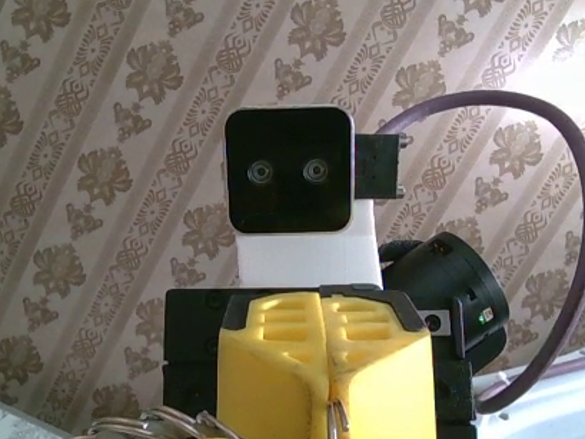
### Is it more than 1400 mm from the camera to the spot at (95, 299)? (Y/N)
N.

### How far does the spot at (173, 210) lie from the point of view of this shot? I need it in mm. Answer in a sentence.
It's 682 mm away.

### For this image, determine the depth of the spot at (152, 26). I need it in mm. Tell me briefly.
Estimated at 646 mm.

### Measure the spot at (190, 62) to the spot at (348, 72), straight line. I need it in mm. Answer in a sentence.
They're about 182 mm apart.

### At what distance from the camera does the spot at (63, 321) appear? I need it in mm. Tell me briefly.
699 mm, roughly.

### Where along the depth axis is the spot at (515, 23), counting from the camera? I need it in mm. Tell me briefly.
662 mm or so.

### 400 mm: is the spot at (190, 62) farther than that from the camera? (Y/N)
Y.

